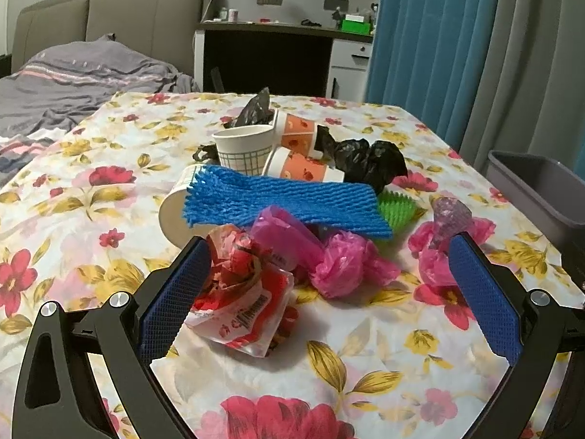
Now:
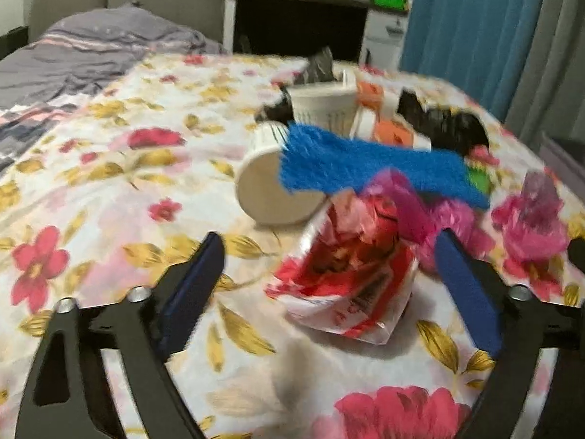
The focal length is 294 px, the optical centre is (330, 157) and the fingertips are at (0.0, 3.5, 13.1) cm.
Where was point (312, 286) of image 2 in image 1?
[201, 302]
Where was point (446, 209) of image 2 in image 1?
[336, 240]
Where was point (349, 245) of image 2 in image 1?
[220, 270]
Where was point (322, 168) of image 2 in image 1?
[222, 204]
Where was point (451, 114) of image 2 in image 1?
[366, 145]
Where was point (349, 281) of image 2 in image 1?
[219, 300]
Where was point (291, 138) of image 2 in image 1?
[198, 179]
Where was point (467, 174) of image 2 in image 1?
[380, 204]
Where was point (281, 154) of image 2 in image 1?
[187, 193]
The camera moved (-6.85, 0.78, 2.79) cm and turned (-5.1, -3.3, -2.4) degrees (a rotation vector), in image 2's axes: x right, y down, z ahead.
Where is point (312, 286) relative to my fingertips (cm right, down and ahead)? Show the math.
In image 1: (201, 302)
Lens distortion: too large to triangulate
Depth: about 13.6 cm
Right of the camera: about -0.9 cm
Down from the camera: about 6.4 cm
From the fingertips = (right, down, depth) - fingertips = (-0.9, 6.4, 13.6) - (0.0, 3.5, 13.1) = (-0.9, 2.9, 0.5) cm
Would closing now pinch that exact spot? no
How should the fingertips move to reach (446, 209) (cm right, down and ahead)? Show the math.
In image 1: (336, 240)
Lens distortion: too large to triangulate
Depth: about 19.6 cm
Right of the camera: about 8.3 cm
Down from the camera: about 3.7 cm
From the fingertips = (right, down, depth) - fingertips = (8.3, 3.7, 19.6) - (0.0, 3.5, 13.1) = (8.3, 0.2, 6.5) cm
Would closing now pinch that exact spot? no
